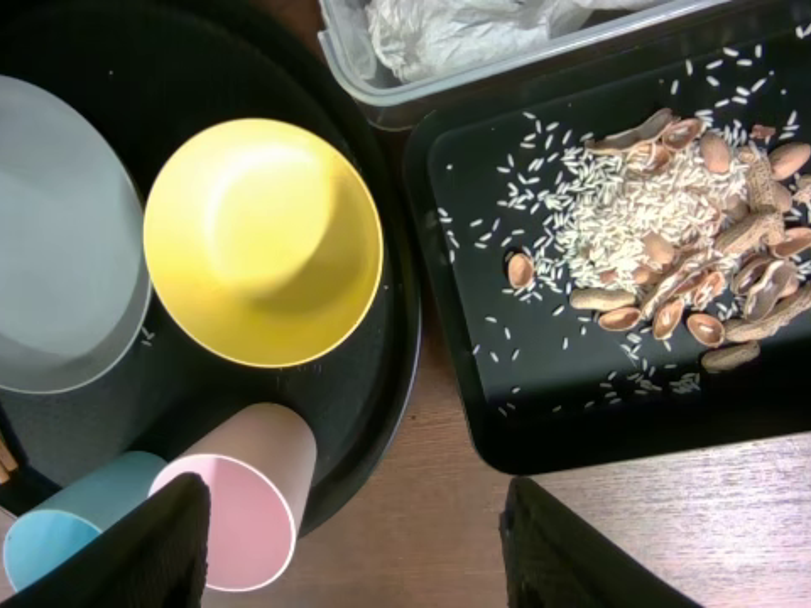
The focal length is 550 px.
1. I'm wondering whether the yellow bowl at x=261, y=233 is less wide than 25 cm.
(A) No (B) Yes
(B) Yes
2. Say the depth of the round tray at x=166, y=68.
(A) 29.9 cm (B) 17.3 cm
(A) 29.9 cm
